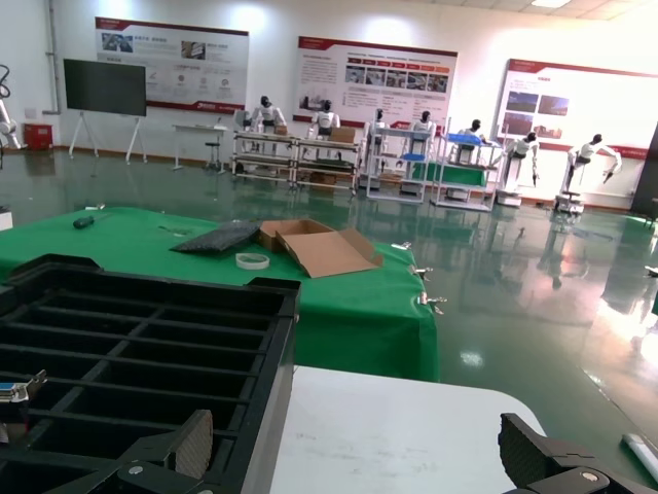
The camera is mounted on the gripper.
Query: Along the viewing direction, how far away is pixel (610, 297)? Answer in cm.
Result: 373.6 centimeters.
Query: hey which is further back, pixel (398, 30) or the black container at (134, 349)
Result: Pixel (398, 30).
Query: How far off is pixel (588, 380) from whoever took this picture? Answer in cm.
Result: 241.3 centimeters.
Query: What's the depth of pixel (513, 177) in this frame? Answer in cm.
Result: 669.3 centimeters.
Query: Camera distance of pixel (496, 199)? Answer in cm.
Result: 688.2 centimeters.
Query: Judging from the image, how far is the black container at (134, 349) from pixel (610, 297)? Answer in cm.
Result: 437.3 centimeters.
